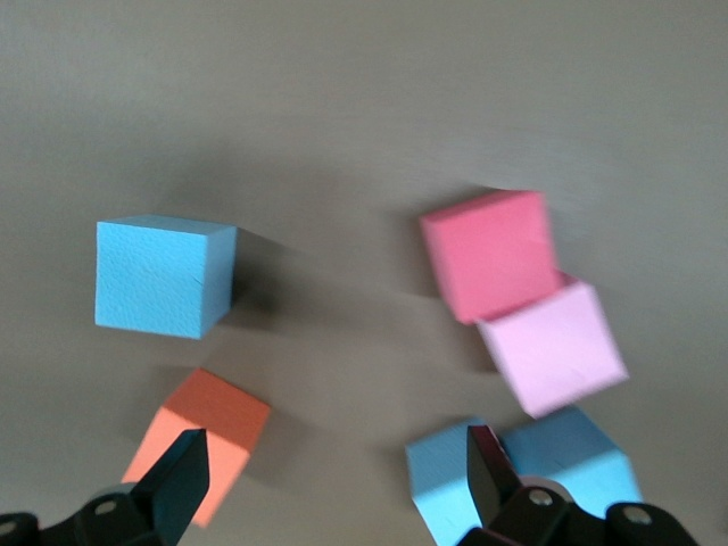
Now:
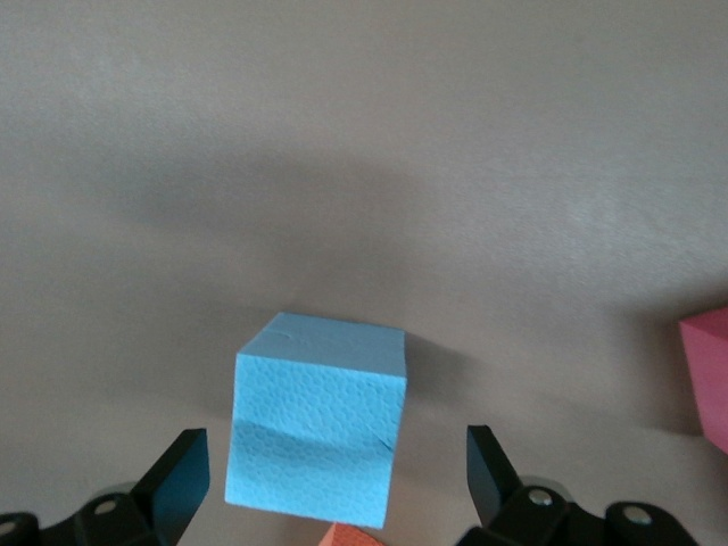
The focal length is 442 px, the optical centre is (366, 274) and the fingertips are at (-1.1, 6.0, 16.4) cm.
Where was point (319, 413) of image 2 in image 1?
[153, 260]
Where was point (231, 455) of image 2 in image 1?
[97, 290]
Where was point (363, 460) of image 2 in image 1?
[183, 290]
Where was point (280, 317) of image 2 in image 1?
[145, 216]
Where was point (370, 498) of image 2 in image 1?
[188, 317]
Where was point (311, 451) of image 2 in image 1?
[149, 285]
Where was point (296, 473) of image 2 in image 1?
[140, 301]
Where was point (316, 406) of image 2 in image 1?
[151, 255]
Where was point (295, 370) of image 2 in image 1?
[136, 231]
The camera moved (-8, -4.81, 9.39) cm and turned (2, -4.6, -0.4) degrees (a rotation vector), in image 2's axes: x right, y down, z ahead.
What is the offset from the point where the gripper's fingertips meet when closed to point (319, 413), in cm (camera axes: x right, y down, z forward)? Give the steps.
In image 1: (153, 260)
Lens distortion: small
Without the rotation = (153, 260) rotated by (-2, 4.6, 0.4) degrees = (195, 274)
Parallax in y = 274 - 413 = -139 px
Pixels from centre = 274 - 274 = 0 px
Depth = (focal length · move down - pixels from centre · move ahead) / parallax = (442 · (-4.81) - 0 · 9.39) / (-139) = (-2126.02 - 0) / (-139) = -2126.02 / (-139) = 15.3 cm
Right of the camera = (x - centre x) · depth / focal length = (319 - 366) · 15.3 / 442 = -1.6 cm
Down from the camera = (y - centre y) · depth / focal length = (413 - 274) · 15.3 / 442 = 4.8 cm
Offset = (right, down, depth) - fingertips = (-1.6, 4.8, 15.3) - (-1.1, 6.0, 16.4) = (-0.5, -1.2, -1.1) cm
Between the fingers? maybe
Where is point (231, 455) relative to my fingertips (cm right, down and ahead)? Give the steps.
In image 1: (97, 290)
Lens distortion: small
Without the rotation = (97, 290) rotated by (-2, 4.6, 0.4) degrees = (143, 303)
Parallax in y = 303 - 455 = -152 px
Pixels from centre = 303 - 274 = 29 px
Depth = (focal length · move down - pixels from centre · move ahead) / parallax = (442 · (-4.81) - 29 · 9.39) / (-152) = (-2126.02 - 272.31) / (-152) = -2398.33 / (-152) = 15.8 cm
Right of the camera = (x - centre x) · depth / focal length = (231 - 366) · 15.8 / 442 = -4.8 cm
Down from the camera = (y - centre y) · depth / focal length = (455 - 274) · 15.8 / 442 = 6.5 cm
Offset = (right, down, depth) - fingertips = (-4.8, 6.5, 15.8) - (-1.1, 6.0, 16.4) = (-3.7, 0.5, -0.6) cm
Between the fingers? maybe
